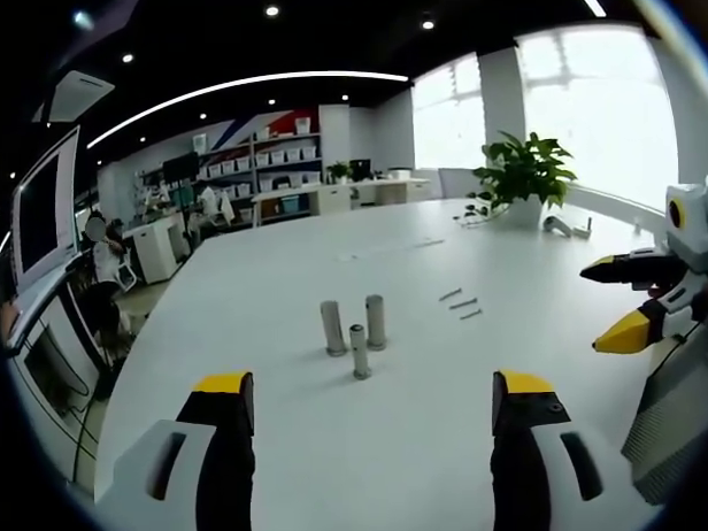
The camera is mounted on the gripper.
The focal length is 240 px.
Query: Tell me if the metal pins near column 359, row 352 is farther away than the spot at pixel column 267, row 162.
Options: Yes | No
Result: No
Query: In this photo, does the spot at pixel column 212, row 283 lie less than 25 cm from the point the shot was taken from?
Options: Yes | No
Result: No
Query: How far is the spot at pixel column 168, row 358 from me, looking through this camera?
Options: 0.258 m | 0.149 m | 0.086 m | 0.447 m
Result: 0.258 m
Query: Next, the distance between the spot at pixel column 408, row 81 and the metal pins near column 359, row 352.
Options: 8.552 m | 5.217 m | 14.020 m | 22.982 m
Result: 5.217 m
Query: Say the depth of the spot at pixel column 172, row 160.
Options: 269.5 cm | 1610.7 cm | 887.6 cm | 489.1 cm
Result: 269.5 cm
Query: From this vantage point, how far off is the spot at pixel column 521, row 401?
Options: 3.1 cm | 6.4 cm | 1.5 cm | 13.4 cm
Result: 6.4 cm
